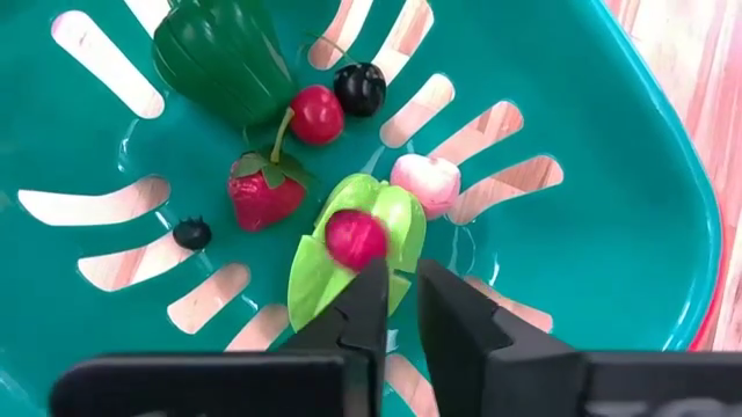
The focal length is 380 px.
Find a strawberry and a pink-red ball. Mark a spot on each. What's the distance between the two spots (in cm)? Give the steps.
Strawberry: at (264, 197), depth ≈ 15.0 cm
Pink-red ball: at (356, 236), depth ≈ 13.9 cm
Offset across the image ≈ 4.0 cm
Depth offset = 15.0 - 13.9 = 1.1 cm
Distance = sqrt(offset across the image^2 + depth offset^2) = sqrt(4.0^2 + 1.1^2) = 4.1 cm
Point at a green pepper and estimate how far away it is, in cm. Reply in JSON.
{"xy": [222, 52], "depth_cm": 13.8}
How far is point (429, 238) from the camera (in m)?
0.188
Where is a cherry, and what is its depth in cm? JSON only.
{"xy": [315, 115], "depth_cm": 16.3}
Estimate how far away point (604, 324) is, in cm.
12.9
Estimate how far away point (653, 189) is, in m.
0.121
